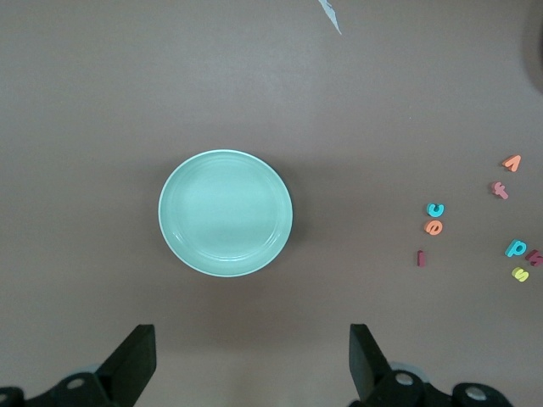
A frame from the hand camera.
| measured depth of the spot at (393, 133) (millimetres) | 491 |
| 3D distance between the spot at (332, 204) and the spot at (393, 133) (millimetres) | 140 |
| camera range to the spot at (332, 204) (millimetres) | 517 |
| the spot at (424, 89) z distance from camera (millimetres) | 476 |
| more distant of the spot at (312, 174) / the spot at (367, 342) | spot at (312, 174) |
| line length the spot at (181, 230) to the spot at (312, 174) (millimetres) | 219 |
| estimated depth of the spot at (181, 230) (millimetres) | 506 |
